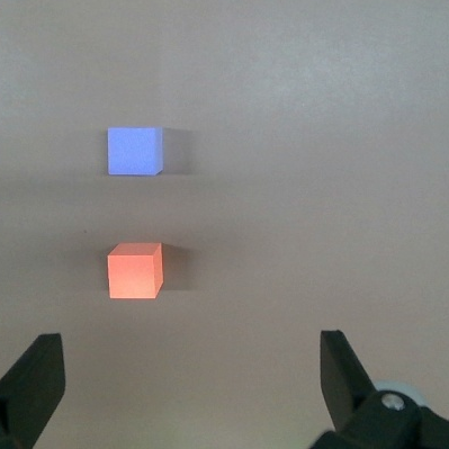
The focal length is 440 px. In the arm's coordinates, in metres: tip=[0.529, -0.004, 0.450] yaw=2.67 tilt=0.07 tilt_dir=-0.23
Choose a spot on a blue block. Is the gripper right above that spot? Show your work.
Blue block: pixel (134, 147)
Going straight down, the gripper lands at: (233, 179)
Offset right in the image: about -0.122 m
Offset up in the image: about 0.050 m
Image right, in the arm's axes = (cos(yaw), sin(yaw)) = (cos(2.67), sin(2.67)) = (-0.891, 0.454)
Image up, in the arm's axes = (-sin(yaw), cos(yaw)) = (-0.454, -0.891)
Move = offset right * image right + offset up * image up = -0.122 * (-0.891, 0.454) + 0.050 * (-0.454, -0.891) = (0.086, -0.100) m
Target = tip + move = (0.529, -0.004) + (0.086, -0.100) = (0.615, -0.104) m
Distance to move = sqrt(0.086^2 + (-0.100)^2) = 0.132 m
Lined up (within 0.02 m)? 0.132 >= 0.02, so no
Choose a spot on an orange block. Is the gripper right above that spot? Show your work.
Orange block: pixel (134, 262)
Going straight down, the gripper lands at: (233, 179)
Offset right in the image: about -0.130 m
Offset up in the image: about -0.102 m
Image right, in the arm's axes = (cos(yaw), sin(yaw)) = (cos(2.67), sin(2.67)) = (-0.891, 0.454)
Image up, in the arm's axes = (-sin(yaw), cos(yaw)) = (-0.454, -0.891)
Move = offset right * image right + offset up * image up = -0.130 * (-0.891, 0.454) + (-0.102) * (-0.454, -0.891) = (0.162, 0.032) m
Target = tip + move = (0.529, -0.004) + (0.162, 0.032) = (0.691, 0.028) m
Distance to move = sqrt(0.162^2 + 0.032^2) = 0.165 m
Lined up (within 0.02 m)? 0.165 >= 0.02, so no
